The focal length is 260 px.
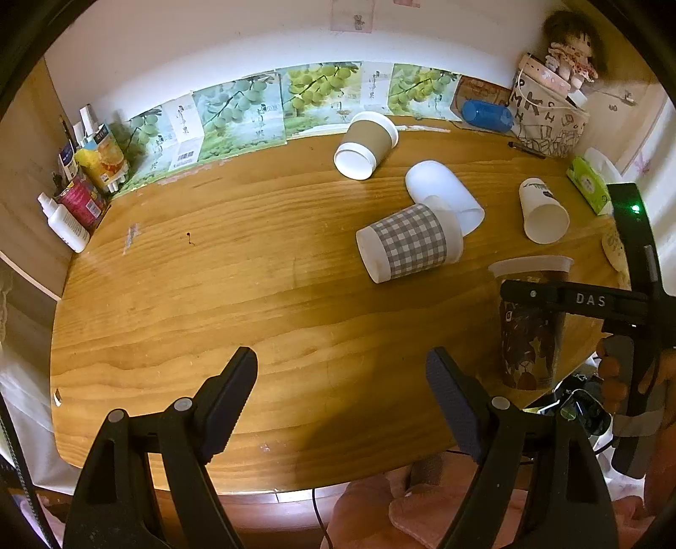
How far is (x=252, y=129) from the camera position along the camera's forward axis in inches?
15.39

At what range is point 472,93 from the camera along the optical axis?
1.357ft

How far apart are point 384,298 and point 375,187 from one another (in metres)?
0.157

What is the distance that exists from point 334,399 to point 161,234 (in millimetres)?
296

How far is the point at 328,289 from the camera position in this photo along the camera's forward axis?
0.835ft

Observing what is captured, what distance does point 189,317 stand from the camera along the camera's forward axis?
0.236 metres

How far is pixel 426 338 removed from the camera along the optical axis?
233mm

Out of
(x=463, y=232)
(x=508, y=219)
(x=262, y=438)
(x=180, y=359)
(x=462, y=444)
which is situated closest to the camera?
(x=462, y=444)

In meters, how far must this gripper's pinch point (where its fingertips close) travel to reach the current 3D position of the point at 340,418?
0.107

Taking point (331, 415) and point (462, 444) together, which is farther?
point (331, 415)

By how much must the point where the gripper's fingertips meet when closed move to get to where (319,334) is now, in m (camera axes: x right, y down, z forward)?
(-0.017, 0.013, 0.104)

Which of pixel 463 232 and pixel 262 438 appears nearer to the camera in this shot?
pixel 262 438

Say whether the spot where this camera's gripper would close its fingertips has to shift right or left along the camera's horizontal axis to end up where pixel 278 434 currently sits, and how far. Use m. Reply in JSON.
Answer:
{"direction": "left", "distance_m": 0.051}

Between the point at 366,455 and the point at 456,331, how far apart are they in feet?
0.479

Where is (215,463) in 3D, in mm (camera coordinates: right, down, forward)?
(-111, 165, 174)

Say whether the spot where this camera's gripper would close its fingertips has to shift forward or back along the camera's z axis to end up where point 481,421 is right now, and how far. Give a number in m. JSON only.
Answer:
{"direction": "back", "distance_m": 0.067}

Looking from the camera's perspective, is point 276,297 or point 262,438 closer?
point 262,438

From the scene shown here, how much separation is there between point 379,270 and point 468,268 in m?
0.122

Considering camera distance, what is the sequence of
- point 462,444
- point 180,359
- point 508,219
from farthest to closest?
point 508,219 → point 180,359 → point 462,444

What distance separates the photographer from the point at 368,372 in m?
0.219

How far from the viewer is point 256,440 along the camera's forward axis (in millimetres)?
188

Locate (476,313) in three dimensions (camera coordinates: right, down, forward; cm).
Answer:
(14.6, 3.2, 24.5)

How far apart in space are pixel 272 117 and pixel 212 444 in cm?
50.5

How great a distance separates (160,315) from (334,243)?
0.212 m

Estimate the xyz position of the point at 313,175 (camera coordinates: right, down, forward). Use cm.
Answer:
(-3.3, -14.6, 33.1)

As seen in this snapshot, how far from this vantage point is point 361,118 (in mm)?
300

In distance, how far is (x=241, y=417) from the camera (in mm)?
197
